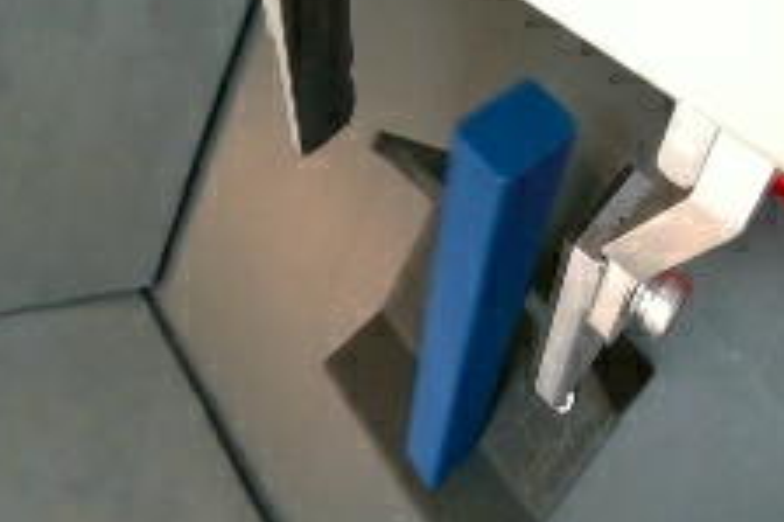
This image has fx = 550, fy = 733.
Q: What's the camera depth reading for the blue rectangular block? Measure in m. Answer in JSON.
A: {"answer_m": 0.143}
